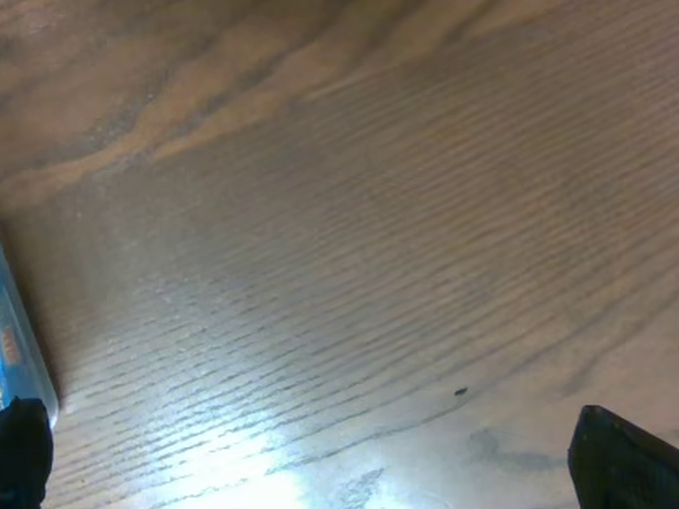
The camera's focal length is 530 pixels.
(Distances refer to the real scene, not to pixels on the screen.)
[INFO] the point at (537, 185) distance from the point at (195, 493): 22.4cm.
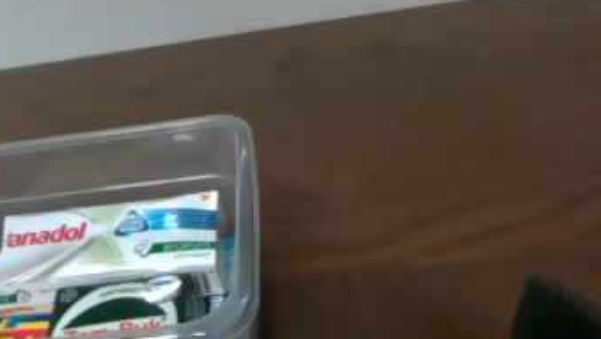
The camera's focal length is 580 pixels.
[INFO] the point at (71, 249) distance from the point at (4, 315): 4.1cm.
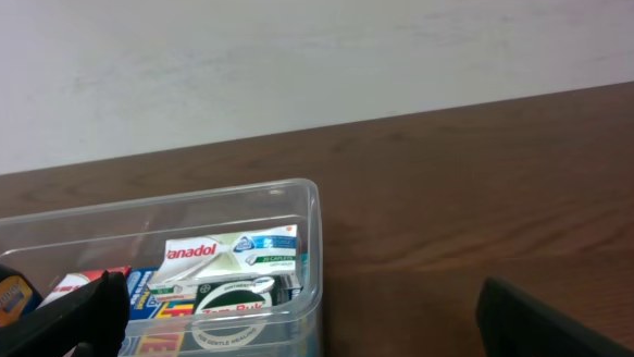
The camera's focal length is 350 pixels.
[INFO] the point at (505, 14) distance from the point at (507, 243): 37.5cm.
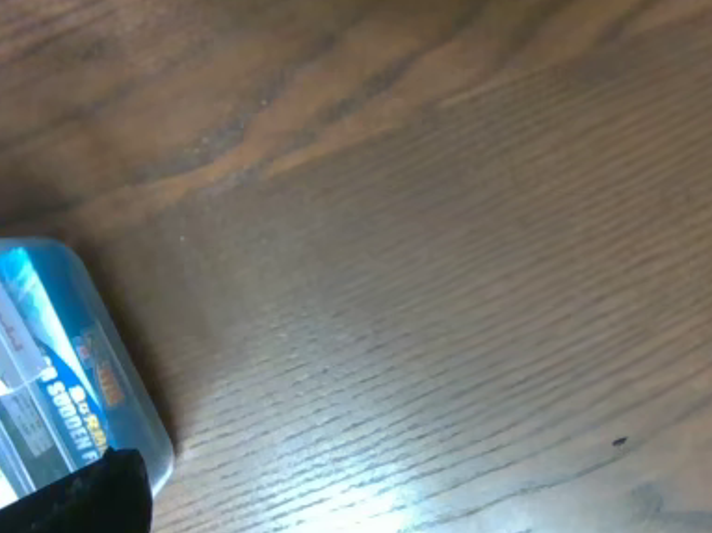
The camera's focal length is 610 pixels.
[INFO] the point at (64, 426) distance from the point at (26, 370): 2.4cm.
